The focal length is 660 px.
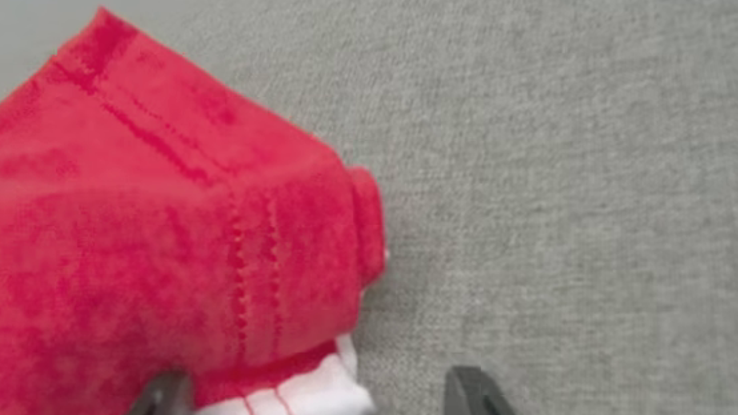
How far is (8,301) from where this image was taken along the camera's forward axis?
8.6 centimetres

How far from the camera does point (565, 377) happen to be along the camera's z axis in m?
0.096

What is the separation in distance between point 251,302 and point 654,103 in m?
0.085

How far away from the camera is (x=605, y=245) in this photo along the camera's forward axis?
11.2cm

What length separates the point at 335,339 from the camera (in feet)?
0.362

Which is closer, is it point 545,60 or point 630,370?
point 630,370

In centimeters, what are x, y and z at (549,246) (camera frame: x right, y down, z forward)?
(3.0, 0.7, 11.6)

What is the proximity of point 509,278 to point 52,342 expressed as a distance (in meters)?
0.073

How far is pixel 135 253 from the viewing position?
0.094m

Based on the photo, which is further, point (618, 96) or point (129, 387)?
point (618, 96)

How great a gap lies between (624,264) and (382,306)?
4.0cm

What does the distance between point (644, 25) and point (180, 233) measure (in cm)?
10.8

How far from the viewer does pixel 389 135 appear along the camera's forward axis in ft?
0.507

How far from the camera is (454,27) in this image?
176 mm

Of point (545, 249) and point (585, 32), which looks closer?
point (545, 249)

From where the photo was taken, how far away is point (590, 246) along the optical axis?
0.368 ft

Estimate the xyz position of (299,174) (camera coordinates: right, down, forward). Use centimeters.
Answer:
(-1.1, -0.5, 10.7)

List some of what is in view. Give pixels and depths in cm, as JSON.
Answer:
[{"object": "stitched hem", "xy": [259, 250], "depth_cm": 10.1}]
